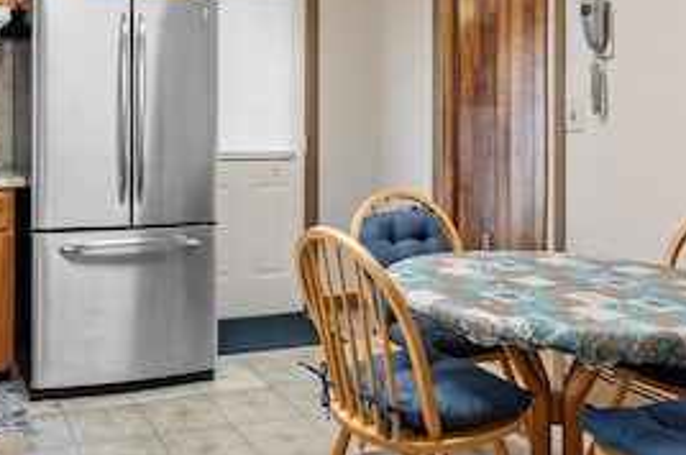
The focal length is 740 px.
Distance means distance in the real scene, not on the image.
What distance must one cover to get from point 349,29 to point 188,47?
1702mm

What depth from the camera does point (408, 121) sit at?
450cm

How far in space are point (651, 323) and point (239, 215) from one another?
278 centimetres

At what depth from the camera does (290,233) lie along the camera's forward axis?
458 cm

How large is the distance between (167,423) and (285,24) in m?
2.50

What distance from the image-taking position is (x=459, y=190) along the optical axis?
427 cm

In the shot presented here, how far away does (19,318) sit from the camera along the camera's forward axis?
3.39 meters

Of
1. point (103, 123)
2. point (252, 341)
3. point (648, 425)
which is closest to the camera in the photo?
point (648, 425)

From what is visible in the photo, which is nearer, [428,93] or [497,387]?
[497,387]

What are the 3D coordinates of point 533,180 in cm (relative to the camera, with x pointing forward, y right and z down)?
(382, 86, -25)

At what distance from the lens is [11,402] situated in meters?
3.01

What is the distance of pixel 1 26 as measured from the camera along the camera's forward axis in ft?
10.1

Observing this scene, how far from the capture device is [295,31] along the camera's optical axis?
447cm

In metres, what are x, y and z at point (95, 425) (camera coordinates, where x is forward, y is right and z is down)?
(2.90, -0.97, 0.78)

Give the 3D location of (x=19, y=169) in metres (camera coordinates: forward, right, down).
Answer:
(3.21, -1.49, -0.25)

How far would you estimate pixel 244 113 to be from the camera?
14.4 ft

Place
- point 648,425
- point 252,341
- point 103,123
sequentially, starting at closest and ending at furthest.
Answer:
point 648,425, point 103,123, point 252,341

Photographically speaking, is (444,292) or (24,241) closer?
(444,292)

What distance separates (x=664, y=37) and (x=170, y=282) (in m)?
2.20

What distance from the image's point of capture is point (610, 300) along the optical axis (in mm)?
2170

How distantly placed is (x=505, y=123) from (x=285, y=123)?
127 centimetres

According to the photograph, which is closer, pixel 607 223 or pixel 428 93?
pixel 607 223

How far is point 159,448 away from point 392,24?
9.43ft
